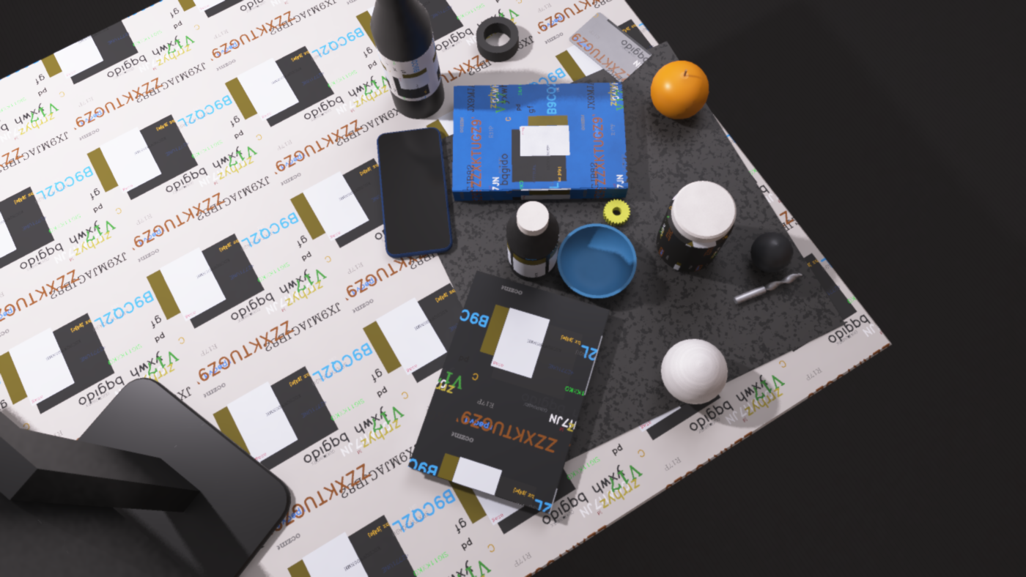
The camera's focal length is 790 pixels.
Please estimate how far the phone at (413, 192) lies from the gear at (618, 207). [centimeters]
Estimated: 22.6 cm.
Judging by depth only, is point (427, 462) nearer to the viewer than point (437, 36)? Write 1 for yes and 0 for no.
1
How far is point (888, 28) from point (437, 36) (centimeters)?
The distance is about 140.5 cm.
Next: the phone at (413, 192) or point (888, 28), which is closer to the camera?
The phone at (413, 192) is the nearer one.
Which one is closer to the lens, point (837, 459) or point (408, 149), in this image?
It's point (408, 149).
